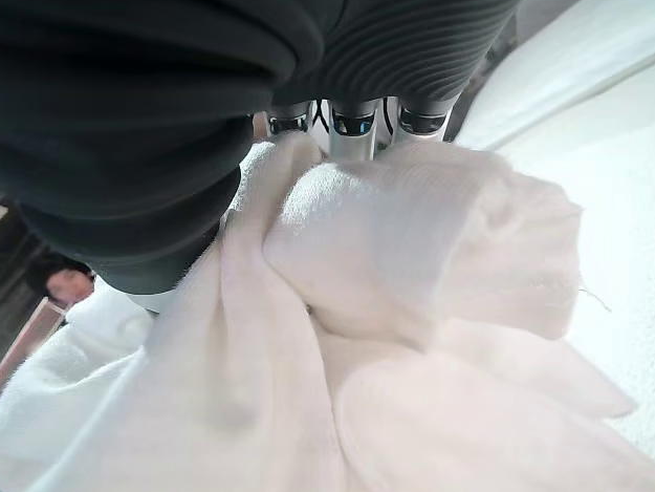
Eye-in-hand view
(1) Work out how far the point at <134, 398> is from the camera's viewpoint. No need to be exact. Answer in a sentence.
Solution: It's roughly 7 centimetres from the lens.
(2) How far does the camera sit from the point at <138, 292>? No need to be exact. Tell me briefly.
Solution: 9 centimetres from the camera.
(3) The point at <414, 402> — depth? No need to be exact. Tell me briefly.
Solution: Maybe 8 centimetres.
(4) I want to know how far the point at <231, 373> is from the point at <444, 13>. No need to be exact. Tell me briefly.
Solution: Just about 9 centimetres.
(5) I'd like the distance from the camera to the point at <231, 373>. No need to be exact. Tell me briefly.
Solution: 8 centimetres.
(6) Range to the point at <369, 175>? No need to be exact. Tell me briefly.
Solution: 8 centimetres from the camera.
